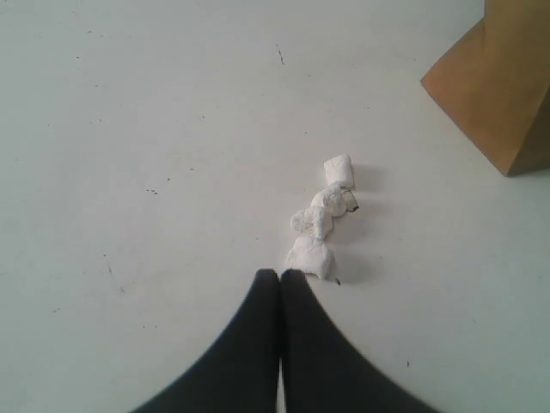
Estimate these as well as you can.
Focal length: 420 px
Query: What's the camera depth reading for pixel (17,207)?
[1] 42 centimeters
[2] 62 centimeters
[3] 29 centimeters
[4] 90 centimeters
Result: 3
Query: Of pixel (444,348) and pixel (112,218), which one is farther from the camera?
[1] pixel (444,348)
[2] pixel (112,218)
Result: 2
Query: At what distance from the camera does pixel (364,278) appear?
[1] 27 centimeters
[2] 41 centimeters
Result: 1
